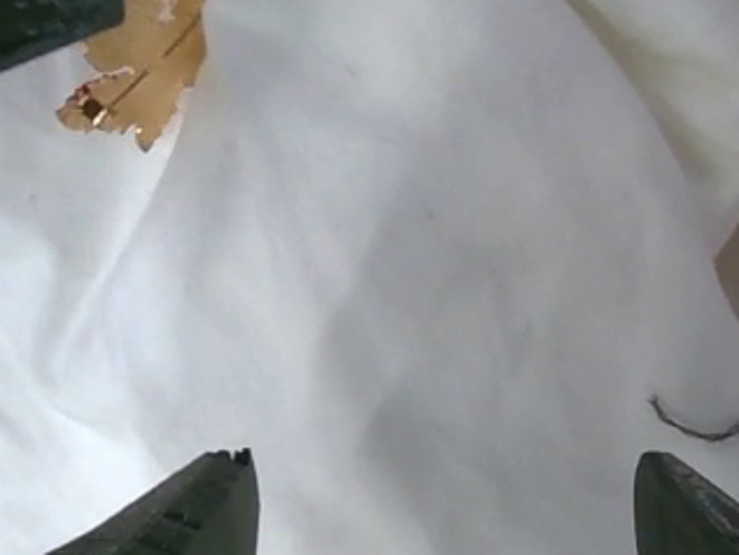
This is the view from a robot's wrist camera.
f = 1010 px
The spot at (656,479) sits 13 cm from the camera.
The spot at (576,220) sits 15 cm from the camera.
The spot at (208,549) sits 12 cm from the camera.
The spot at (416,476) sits 16 cm from the camera.
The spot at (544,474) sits 16 cm from the camera.
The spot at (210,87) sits 19 cm from the camera.
